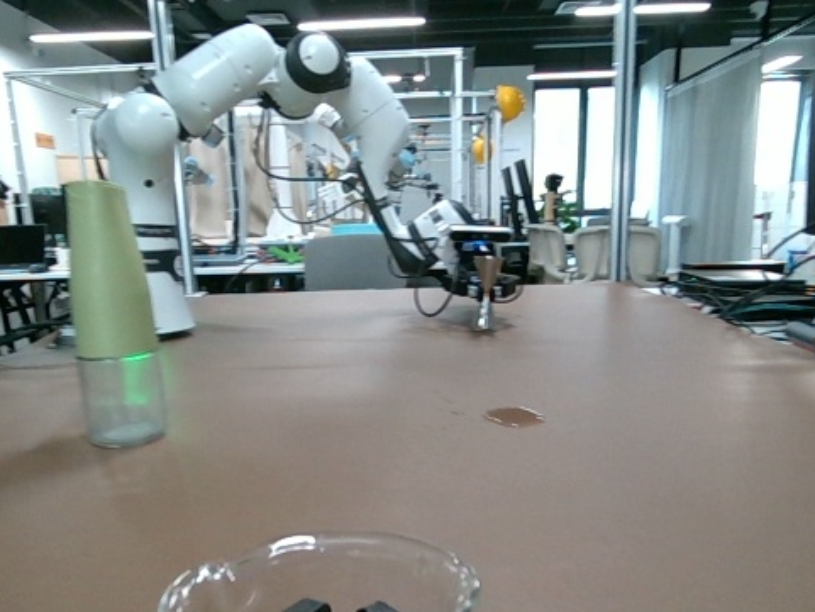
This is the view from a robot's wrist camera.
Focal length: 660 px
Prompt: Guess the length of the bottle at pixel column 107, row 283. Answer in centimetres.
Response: It measures roughly 23.1 centimeters.

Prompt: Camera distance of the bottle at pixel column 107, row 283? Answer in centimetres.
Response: I'd estimate 56.8 centimeters.

